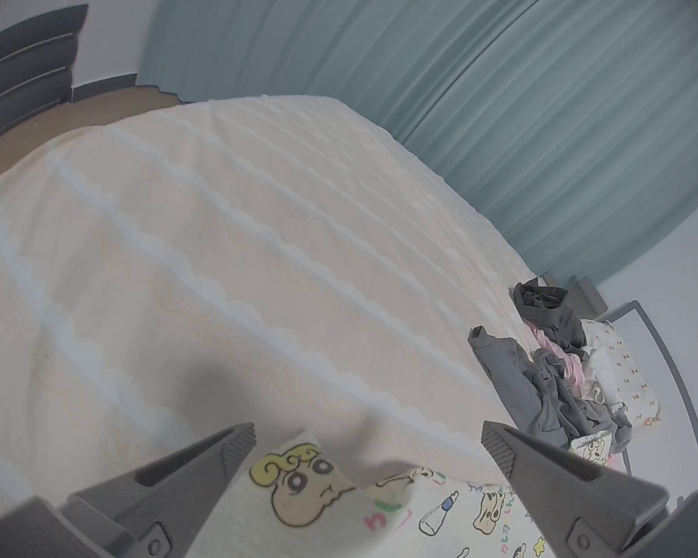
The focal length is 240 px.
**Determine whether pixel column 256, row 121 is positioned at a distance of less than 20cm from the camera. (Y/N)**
N.

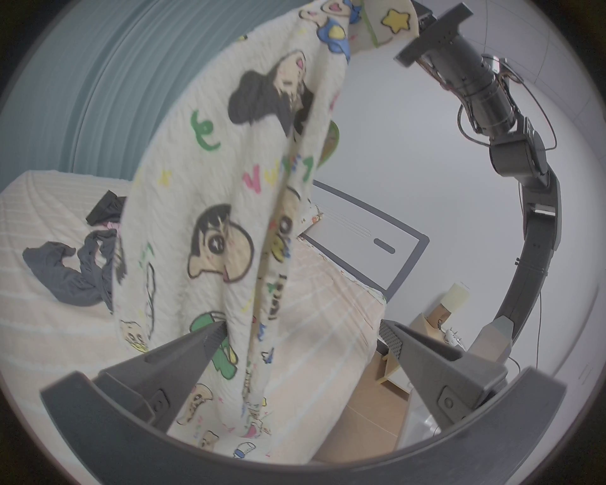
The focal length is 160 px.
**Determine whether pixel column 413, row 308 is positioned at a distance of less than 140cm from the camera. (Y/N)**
Y.

